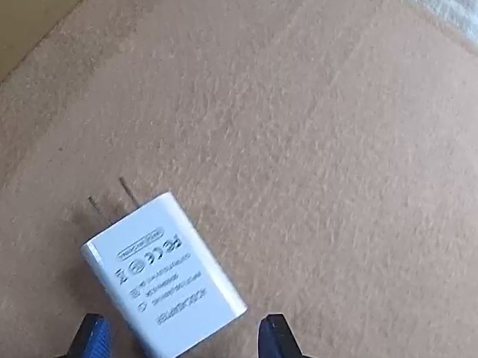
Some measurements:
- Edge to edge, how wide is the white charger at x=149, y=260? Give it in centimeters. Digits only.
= 3.3
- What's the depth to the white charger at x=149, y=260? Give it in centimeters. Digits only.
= 12.3
